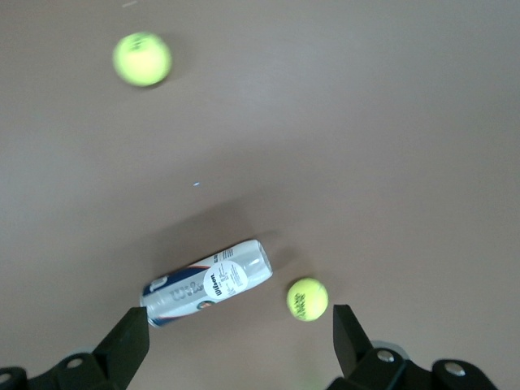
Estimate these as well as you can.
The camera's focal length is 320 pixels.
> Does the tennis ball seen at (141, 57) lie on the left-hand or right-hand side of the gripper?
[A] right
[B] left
[B]
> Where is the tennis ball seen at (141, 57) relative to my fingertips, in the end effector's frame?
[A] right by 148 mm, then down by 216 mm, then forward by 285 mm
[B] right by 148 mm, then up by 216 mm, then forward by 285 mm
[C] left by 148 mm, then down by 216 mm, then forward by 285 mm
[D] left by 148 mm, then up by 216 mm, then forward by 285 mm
[D]
